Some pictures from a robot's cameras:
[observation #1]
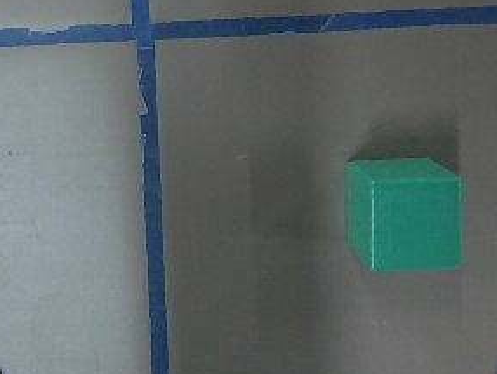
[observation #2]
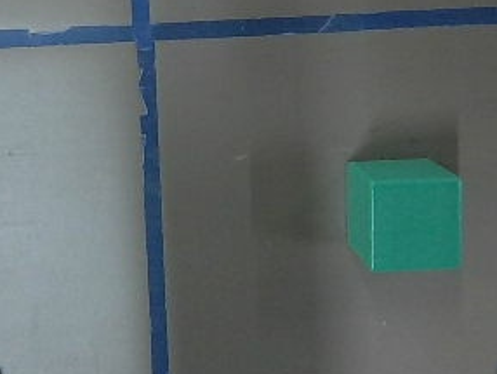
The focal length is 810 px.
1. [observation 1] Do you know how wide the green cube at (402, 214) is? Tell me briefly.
About 6.3 cm across.
